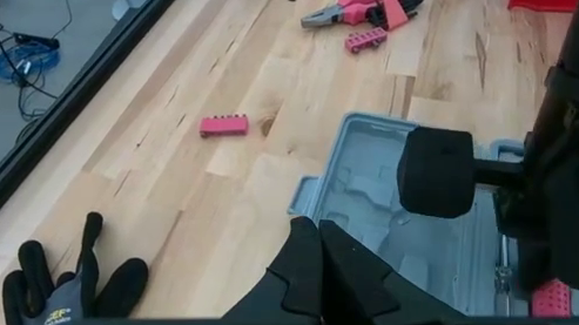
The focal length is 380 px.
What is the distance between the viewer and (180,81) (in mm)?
458

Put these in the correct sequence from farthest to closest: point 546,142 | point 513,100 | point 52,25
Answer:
point 52,25 > point 513,100 > point 546,142

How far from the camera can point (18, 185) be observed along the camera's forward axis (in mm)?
380

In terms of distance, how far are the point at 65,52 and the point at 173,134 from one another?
1.84 meters

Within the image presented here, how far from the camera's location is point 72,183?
1.244ft

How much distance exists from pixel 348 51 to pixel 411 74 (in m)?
0.08

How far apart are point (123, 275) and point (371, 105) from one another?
0.29 metres

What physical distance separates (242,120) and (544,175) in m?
0.28

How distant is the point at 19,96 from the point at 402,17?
1844mm

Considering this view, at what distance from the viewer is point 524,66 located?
0.42m

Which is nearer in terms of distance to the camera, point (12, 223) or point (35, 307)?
point (35, 307)

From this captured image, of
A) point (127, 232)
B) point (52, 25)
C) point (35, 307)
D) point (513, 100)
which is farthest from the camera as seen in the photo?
point (52, 25)

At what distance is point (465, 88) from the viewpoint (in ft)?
1.35

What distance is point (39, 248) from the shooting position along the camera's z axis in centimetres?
32.5

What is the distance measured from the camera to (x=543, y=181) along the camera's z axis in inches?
7.81

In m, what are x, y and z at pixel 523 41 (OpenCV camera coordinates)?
(0.271, -0.140, 0.449)

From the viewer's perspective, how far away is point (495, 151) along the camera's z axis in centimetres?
34.4

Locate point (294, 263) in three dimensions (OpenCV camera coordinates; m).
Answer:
(0.001, 0.021, 0.077)

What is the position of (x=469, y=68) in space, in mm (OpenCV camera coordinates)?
(200, -104, 430)

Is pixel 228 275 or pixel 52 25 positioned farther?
pixel 52 25

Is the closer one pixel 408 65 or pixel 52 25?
pixel 408 65

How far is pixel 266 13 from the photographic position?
52.7cm

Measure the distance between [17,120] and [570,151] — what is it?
6.408ft
